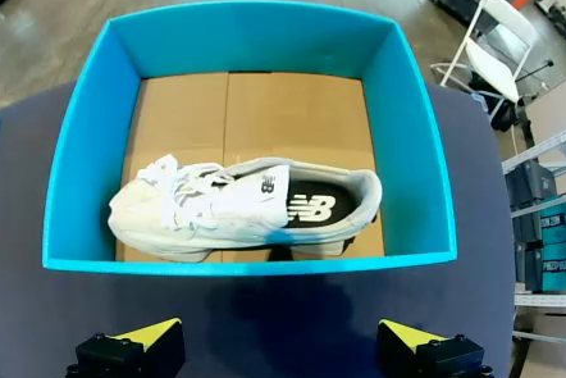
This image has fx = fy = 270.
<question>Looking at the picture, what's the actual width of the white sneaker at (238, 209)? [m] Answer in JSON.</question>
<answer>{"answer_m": 0.079}</answer>
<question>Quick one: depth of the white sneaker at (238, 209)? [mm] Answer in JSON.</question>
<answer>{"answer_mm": 218}</answer>
